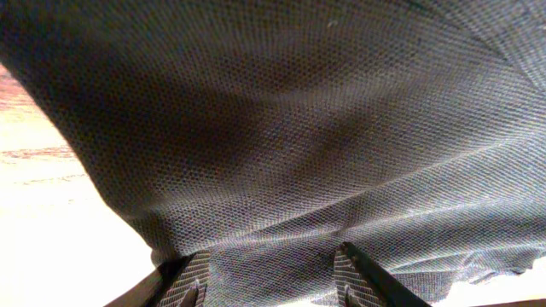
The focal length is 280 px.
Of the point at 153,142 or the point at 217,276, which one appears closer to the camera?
the point at 153,142

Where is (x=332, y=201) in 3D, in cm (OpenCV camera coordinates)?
(1.6, 1.3, 7.5)

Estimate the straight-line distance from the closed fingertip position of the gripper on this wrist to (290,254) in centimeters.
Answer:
0.7

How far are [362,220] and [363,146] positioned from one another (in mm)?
30

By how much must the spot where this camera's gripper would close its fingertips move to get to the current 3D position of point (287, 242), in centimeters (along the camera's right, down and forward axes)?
(0.5, -0.4, -0.2)

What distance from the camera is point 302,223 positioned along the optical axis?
0.083 meters

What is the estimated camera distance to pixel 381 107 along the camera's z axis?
0.061 m

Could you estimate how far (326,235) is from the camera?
9.2 centimetres

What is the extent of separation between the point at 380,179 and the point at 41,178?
8.3 centimetres

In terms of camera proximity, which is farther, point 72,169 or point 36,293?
point 36,293

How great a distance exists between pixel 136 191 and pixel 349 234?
6.7cm

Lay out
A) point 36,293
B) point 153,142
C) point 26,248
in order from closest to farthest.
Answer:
point 153,142 < point 26,248 < point 36,293

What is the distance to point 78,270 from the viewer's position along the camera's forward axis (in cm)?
9.7

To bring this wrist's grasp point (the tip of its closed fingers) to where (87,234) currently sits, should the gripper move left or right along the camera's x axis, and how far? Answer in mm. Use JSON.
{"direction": "left", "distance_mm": 55}

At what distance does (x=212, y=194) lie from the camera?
0.216ft

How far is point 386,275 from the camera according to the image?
6.7 cm

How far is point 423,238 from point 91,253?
116mm

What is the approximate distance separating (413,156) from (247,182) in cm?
4.2

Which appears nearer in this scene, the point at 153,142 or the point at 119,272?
the point at 153,142

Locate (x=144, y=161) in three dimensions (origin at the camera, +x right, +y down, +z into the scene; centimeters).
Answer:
(-2.7, 0.2, 5.7)

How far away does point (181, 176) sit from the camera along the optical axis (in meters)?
0.060

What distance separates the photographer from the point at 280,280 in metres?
0.099

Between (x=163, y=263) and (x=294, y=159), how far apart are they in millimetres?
43

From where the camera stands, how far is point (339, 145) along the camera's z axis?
6.7 cm

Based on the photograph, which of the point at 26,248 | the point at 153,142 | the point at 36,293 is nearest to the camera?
the point at 153,142

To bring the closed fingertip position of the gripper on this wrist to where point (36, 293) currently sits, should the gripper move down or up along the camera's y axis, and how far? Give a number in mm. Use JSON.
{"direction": "down", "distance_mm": 20}

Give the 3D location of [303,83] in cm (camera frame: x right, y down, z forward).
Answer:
(0.6, -1.4, 5.4)
